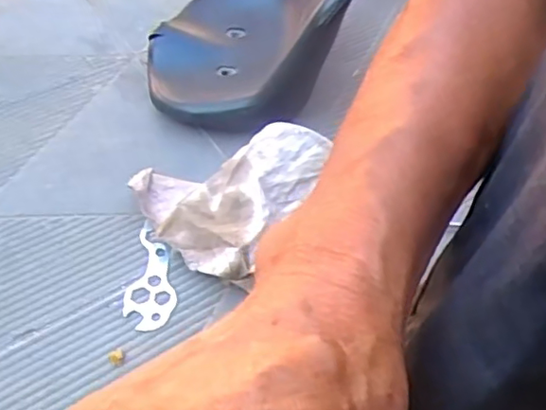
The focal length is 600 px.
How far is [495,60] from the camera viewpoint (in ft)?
0.784

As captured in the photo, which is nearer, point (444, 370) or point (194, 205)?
point (444, 370)

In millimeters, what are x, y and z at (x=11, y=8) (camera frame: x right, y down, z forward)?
(-321, -242, 732)

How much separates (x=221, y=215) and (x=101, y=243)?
115 mm

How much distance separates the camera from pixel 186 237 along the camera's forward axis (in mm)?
532

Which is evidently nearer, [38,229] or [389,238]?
[389,238]

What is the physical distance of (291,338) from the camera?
14.4 centimetres

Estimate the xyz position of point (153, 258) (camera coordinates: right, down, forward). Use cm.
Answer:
(-10.9, 4.9, 54.3)

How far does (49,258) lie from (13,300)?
48 millimetres

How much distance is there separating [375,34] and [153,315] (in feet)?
1.636

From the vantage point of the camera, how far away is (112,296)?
0.516 m

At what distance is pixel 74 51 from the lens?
2.312 feet

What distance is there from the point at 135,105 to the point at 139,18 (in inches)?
6.15

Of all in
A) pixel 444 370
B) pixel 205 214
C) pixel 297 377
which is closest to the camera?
pixel 297 377

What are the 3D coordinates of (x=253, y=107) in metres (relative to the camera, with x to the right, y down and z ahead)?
(-0.020, -0.099, 0.608)

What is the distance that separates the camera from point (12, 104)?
2.091ft

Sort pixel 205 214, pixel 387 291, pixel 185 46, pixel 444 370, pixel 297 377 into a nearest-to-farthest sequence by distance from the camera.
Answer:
pixel 297 377 < pixel 387 291 < pixel 444 370 < pixel 205 214 < pixel 185 46

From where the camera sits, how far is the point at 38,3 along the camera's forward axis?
0.750 metres

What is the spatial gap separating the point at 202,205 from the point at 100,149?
150mm

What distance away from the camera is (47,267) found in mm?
525

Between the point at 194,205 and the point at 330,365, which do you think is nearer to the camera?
the point at 330,365

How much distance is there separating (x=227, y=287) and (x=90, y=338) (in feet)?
0.402

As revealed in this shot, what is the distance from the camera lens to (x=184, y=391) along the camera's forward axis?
0.426 feet
